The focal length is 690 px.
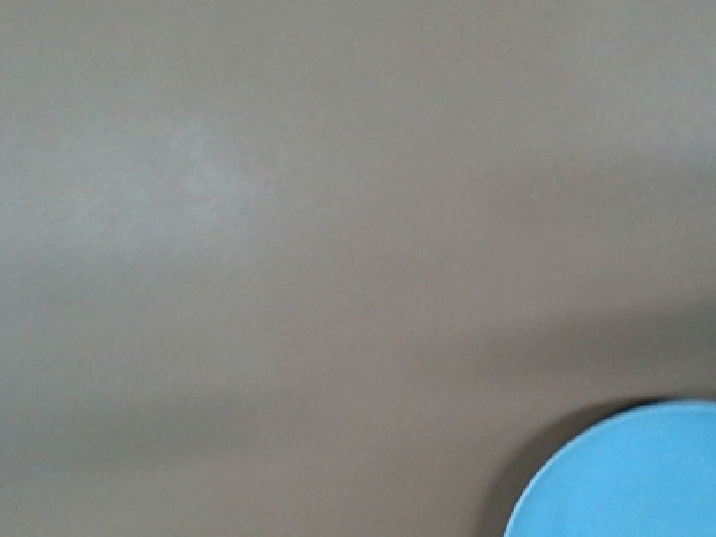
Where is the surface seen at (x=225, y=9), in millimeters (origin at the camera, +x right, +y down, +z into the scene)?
(-67, -132, 371)

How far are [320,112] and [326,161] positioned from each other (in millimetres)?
26

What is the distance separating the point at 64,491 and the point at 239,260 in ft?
0.58

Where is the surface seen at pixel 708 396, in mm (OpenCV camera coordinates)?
(198, 72, 363)

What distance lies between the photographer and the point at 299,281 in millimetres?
383

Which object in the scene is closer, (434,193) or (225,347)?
(434,193)

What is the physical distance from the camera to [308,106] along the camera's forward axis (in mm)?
371

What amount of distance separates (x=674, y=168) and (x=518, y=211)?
3.36 inches

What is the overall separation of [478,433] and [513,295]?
0.269 ft

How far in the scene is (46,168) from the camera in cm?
39.2

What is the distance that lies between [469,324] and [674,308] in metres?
0.11

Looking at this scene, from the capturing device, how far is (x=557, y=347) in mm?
370

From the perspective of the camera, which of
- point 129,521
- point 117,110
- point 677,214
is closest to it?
point 677,214

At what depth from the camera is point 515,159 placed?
14.23 inches

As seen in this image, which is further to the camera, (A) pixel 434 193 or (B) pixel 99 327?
(B) pixel 99 327

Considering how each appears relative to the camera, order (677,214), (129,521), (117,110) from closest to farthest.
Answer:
(677,214) < (117,110) < (129,521)

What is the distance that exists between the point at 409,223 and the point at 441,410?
0.11 meters

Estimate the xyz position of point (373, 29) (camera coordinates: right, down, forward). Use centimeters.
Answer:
(0.9, -12.3, 36.3)

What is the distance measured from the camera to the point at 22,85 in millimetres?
388

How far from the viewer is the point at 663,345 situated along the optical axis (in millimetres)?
363

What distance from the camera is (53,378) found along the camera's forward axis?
0.41 meters

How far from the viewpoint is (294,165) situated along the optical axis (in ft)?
1.23

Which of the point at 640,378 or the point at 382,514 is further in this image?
the point at 382,514
